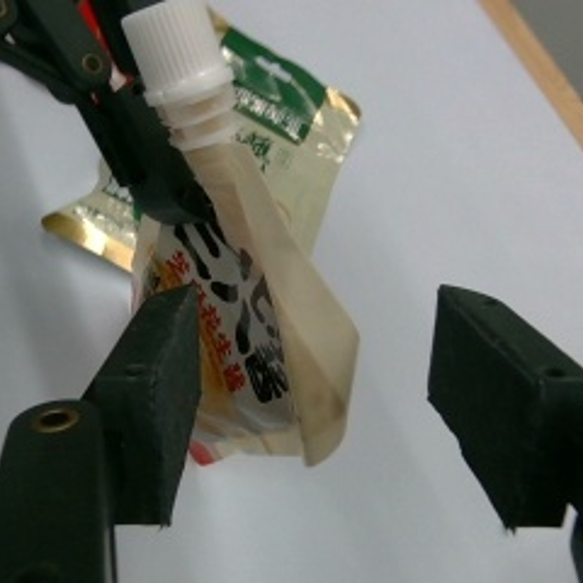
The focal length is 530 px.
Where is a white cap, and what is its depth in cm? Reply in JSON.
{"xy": [171, 32], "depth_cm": 10.6}
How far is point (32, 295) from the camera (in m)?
0.235
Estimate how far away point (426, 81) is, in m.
0.402
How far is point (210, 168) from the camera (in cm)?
9.8
